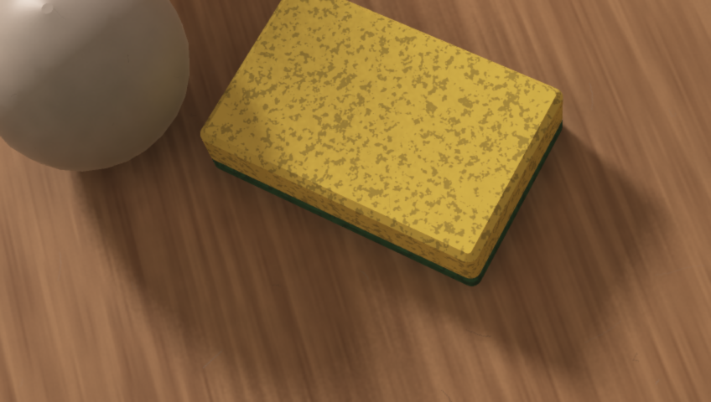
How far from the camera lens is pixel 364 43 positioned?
463 mm

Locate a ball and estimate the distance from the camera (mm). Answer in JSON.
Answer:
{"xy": [89, 79], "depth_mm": 430}

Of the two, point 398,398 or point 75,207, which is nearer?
point 398,398

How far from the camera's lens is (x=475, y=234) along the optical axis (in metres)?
0.43

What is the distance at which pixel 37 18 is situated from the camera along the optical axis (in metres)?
0.43

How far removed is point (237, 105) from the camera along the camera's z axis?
0.46m

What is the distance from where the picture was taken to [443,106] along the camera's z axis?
1.482 feet

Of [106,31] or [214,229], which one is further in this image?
[214,229]

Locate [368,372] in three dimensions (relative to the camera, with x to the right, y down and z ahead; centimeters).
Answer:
(0.4, 5.1, 44.8)

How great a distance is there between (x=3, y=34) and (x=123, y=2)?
0.117 feet

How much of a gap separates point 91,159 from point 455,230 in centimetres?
11.1

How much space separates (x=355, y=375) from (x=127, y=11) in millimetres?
127

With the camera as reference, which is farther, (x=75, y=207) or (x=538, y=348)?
(x=75, y=207)

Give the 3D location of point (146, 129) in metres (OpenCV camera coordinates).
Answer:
(-0.062, -0.021, 0.449)

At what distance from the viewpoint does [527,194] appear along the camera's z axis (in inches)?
18.24

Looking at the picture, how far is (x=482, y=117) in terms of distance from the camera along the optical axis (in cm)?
44.9

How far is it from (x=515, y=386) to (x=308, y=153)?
92 mm

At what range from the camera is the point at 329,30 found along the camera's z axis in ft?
1.53
